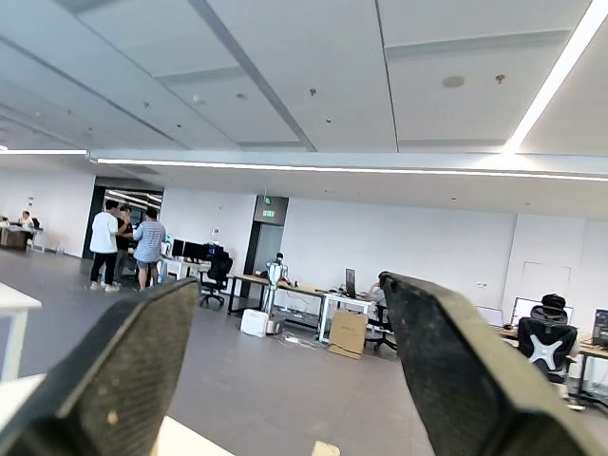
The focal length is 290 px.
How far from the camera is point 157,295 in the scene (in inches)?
2.93

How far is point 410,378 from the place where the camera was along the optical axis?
3.07 inches

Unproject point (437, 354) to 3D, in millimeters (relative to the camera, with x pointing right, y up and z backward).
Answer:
(32, -23, -66)

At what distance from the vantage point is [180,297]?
0.082 metres

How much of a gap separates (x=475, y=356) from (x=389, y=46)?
226.2 cm

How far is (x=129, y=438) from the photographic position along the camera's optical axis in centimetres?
6.1

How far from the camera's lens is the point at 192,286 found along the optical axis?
89 mm

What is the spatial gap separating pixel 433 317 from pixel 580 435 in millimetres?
30

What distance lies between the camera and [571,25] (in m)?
1.471

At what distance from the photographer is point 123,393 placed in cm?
6.0

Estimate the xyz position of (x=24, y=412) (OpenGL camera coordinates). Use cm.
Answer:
(-4.8, -2.8, -4.9)

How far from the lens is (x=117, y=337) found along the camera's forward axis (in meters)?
0.062

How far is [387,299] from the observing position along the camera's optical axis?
9.5 centimetres

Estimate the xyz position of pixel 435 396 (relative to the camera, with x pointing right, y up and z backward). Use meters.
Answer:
(0.032, -0.033, -0.067)

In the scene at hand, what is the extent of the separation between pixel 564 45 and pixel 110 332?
248.0 centimetres

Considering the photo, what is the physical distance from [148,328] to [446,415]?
7.0cm

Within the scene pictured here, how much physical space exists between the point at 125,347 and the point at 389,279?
74mm

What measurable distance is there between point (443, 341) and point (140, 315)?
0.226 ft
